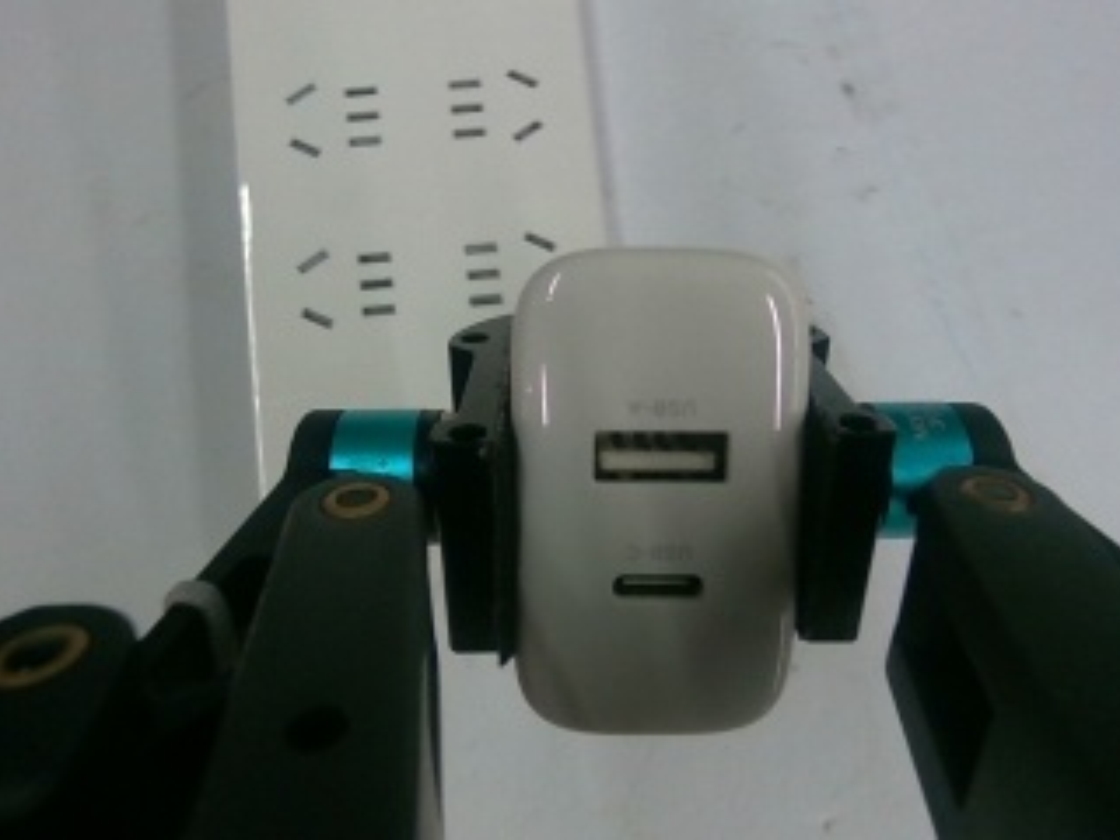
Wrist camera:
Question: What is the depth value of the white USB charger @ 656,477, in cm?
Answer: 9.2 cm.

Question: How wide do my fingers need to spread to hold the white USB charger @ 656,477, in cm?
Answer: 3.3 cm.

